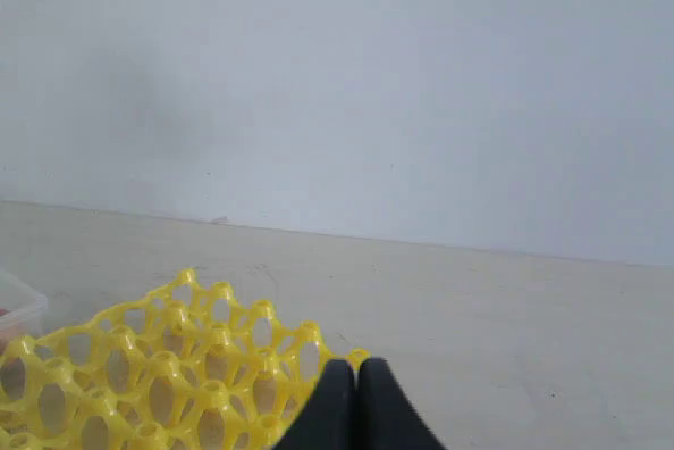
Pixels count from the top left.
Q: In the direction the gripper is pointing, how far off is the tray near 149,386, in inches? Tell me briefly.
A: It's 9.2 inches.
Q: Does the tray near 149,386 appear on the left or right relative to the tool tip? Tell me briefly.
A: Left, that's it.
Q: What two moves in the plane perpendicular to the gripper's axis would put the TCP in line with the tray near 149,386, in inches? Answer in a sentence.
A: It's 5.7 inches to the left and 6.1 inches down in the gripper's frame.
